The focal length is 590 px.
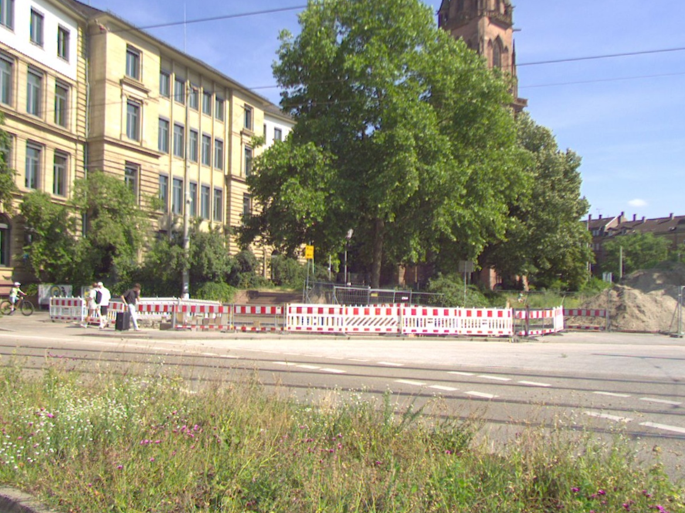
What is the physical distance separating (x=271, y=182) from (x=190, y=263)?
28.9ft

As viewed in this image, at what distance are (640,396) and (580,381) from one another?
1464 mm

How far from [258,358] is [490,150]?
89.0 ft

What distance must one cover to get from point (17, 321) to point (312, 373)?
70.3ft

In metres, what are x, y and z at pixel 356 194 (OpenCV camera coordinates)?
(0.71, -3.50, 34.12)

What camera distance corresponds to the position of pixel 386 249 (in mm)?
43955

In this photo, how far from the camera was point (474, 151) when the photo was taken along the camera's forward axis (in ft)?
120

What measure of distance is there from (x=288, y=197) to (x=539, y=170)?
18943 millimetres

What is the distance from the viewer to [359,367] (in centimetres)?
1186

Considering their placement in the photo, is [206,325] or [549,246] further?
[549,246]

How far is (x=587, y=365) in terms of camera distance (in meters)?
13.4

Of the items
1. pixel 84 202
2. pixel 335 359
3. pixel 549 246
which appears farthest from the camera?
pixel 549 246

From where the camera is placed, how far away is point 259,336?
69.7ft

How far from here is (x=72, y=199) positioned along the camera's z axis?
32244 millimetres

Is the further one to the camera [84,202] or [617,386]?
[84,202]

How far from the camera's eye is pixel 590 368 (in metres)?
12.5

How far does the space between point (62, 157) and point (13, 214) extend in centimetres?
1099

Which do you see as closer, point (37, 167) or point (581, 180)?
point (37, 167)

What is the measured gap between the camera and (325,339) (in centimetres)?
2033

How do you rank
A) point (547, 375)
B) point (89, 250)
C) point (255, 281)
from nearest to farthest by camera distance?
point (547, 375) < point (89, 250) < point (255, 281)

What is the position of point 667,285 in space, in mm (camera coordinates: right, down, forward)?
(20798, 1858, 40214)

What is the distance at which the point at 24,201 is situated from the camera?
31.9 m

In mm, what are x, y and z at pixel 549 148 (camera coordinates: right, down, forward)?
(15097, -7736, 45470)
